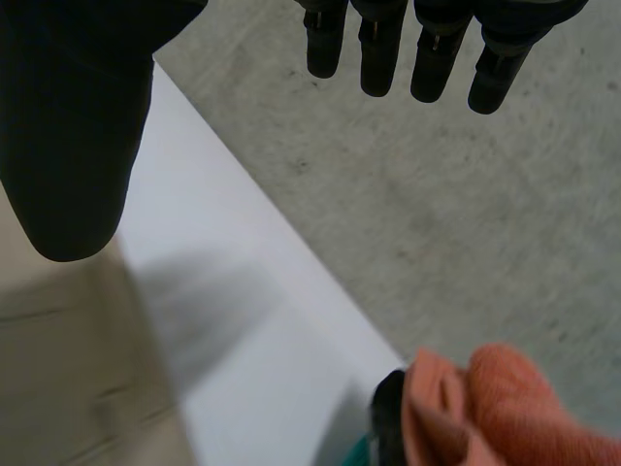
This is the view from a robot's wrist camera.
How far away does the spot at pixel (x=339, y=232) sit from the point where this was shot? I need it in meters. Around 0.594 m.
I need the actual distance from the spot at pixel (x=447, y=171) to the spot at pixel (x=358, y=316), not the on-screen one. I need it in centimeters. They're about 24.9 cm apart.
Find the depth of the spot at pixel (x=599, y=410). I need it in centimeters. 54.4 cm from the camera.
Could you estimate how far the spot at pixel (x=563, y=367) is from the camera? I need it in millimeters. Around 546 mm.
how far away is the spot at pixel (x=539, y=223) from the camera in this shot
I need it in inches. Approximately 20.5 in.
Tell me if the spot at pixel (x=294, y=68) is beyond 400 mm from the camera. Yes.
